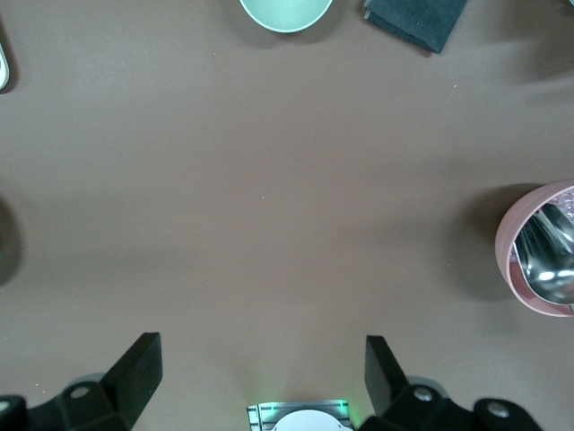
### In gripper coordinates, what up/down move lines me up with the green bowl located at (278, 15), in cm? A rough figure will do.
Up: 28 cm

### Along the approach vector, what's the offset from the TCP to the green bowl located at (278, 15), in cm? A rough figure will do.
31 cm

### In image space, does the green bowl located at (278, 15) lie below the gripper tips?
No

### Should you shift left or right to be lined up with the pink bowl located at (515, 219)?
Right

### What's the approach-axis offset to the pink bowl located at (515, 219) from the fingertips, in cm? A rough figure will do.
30 cm

